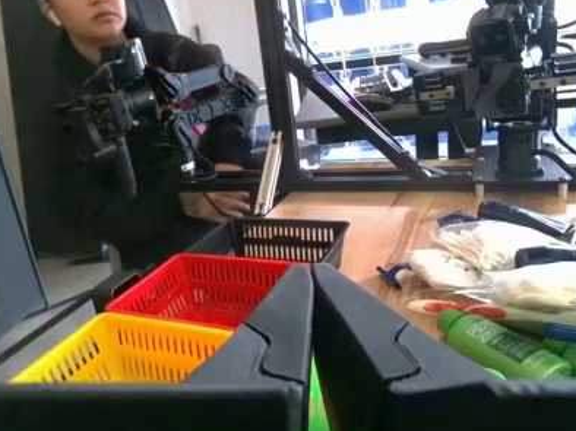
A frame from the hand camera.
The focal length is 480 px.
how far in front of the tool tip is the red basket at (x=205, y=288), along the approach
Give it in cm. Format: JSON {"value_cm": 32.3}
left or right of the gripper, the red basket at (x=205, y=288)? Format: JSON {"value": "left"}
